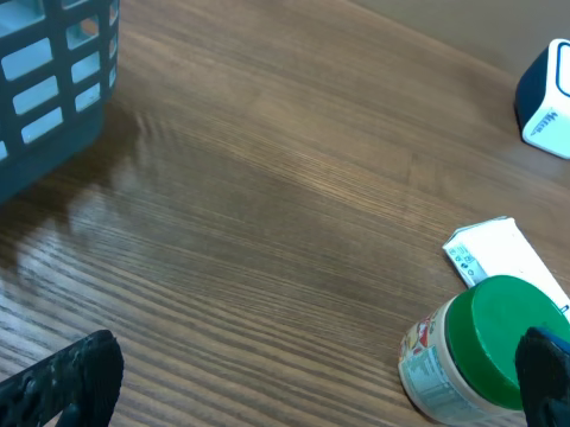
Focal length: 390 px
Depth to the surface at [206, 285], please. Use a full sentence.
The camera's distance to the surface at [206, 285] comes out to 10 inches.
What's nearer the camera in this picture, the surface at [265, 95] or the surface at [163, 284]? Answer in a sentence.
Of the surface at [265, 95] and the surface at [163, 284], the lower depth value goes to the surface at [163, 284].
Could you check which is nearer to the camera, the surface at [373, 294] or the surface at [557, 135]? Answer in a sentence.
Out of the surface at [373, 294] and the surface at [557, 135], closest to the camera is the surface at [373, 294].
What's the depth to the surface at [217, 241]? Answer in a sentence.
The surface at [217, 241] lies at roughly 11 inches from the camera.
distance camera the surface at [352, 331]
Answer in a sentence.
The range from the camera to the surface at [352, 331] is 10 inches.
